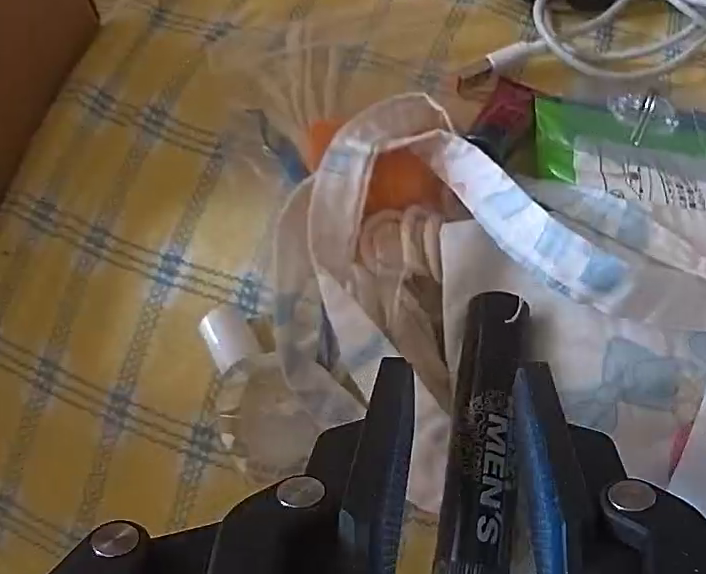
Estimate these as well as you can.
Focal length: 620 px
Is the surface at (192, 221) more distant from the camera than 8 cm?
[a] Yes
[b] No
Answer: [a]
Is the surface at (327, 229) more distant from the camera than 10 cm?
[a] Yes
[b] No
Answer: [a]
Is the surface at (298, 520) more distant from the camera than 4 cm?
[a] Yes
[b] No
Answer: [a]
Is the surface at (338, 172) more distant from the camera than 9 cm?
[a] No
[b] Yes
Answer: [b]
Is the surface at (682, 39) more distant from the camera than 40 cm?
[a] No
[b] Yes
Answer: [a]
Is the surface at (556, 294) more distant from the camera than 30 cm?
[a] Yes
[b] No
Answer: [b]
